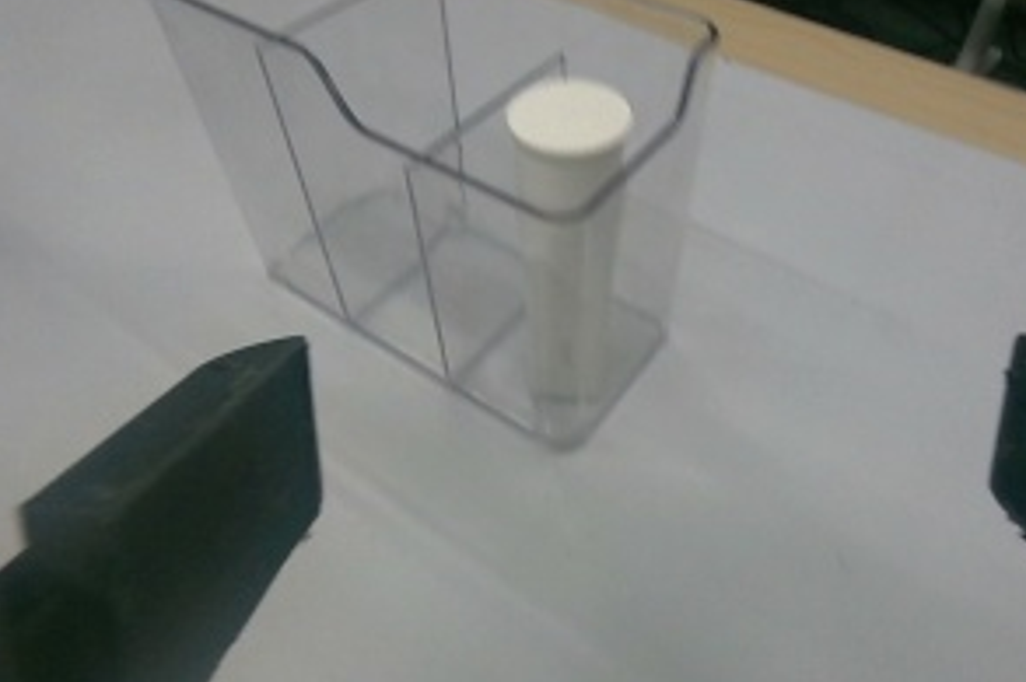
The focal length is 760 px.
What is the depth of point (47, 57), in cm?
34.5
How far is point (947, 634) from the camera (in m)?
0.18
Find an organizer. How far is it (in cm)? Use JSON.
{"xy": [365, 33], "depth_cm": 21.6}
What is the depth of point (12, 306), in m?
0.24
